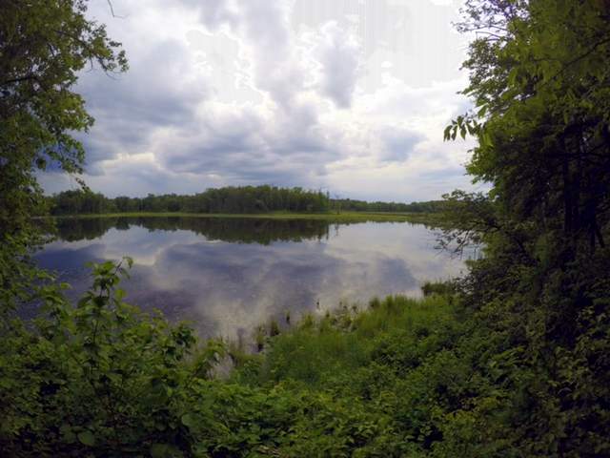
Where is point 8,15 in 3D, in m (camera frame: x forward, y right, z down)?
(4.12, -3.52, -2.53)

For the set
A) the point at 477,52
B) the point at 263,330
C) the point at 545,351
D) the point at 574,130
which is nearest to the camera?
the point at 545,351

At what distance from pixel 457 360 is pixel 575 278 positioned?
3106mm

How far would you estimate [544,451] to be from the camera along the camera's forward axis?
3043 millimetres

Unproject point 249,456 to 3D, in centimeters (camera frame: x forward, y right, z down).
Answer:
(395, -63, 259)

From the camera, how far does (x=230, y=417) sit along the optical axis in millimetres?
4770

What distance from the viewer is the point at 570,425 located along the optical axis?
3.13m

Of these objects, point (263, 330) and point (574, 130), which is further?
point (263, 330)

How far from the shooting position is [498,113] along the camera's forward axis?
15.2 ft

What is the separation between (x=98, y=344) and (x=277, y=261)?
2681cm

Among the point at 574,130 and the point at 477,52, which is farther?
the point at 477,52

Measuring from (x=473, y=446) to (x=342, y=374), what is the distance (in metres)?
4.90

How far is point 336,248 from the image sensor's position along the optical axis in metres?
40.3

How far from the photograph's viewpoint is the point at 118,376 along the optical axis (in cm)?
325

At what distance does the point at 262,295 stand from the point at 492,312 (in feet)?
44.2

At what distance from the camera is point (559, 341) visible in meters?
4.39

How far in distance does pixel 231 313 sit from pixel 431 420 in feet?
40.7

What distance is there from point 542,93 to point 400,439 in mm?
4313

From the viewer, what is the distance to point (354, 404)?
18.6 ft

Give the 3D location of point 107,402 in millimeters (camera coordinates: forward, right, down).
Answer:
(3500, -1993, 1744)

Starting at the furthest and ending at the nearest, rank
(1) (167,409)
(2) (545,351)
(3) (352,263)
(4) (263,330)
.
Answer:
(3) (352,263), (4) (263,330), (2) (545,351), (1) (167,409)

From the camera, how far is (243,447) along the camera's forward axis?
14.0 ft
